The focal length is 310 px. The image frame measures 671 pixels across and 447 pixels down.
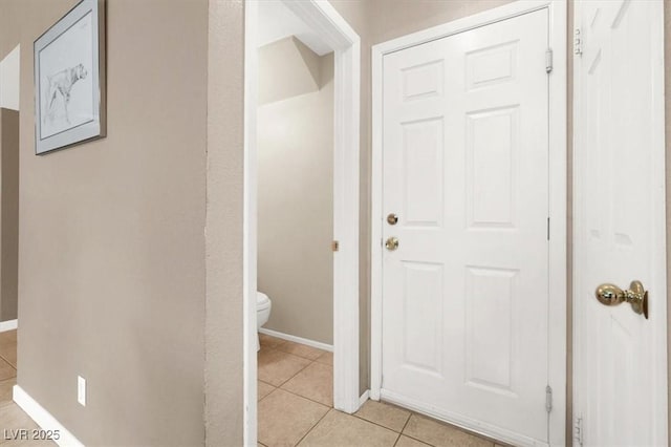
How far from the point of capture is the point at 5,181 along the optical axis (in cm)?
288

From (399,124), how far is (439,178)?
15.4 inches

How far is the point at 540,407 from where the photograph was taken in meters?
1.41

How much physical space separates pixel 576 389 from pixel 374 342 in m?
0.94

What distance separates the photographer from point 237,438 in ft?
3.31

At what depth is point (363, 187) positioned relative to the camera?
1.80 metres

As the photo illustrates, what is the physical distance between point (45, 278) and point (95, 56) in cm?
109

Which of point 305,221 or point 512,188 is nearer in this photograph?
point 512,188

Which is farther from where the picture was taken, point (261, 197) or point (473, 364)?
point (261, 197)

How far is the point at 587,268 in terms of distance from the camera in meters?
1.19

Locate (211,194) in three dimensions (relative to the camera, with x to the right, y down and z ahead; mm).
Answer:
(-366, -85, 910)

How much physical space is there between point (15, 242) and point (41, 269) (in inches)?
83.4

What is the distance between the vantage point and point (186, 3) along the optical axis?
0.92 metres

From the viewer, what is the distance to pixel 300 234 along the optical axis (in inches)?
108

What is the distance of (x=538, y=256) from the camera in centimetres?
141

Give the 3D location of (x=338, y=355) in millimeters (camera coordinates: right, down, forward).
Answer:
(15, 747, 1753)

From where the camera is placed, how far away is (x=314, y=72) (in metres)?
2.63

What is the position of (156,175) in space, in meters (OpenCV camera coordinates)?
(-0.59, -0.16, 1.03)

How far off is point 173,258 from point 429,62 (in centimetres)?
156

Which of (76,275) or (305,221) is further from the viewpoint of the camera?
(305,221)

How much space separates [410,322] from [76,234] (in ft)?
5.48

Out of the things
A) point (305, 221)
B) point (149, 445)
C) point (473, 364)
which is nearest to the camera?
point (149, 445)

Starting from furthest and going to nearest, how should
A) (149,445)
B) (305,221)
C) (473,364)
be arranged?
(305,221), (473,364), (149,445)
